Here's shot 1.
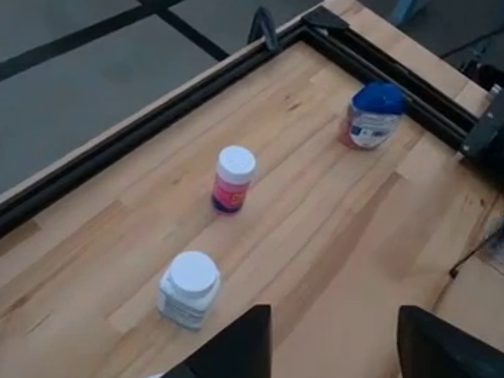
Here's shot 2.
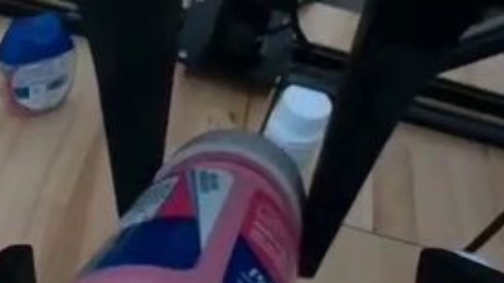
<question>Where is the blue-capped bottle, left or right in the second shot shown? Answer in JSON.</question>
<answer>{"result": "left"}</answer>
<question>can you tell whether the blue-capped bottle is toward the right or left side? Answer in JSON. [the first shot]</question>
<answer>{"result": "right"}</answer>
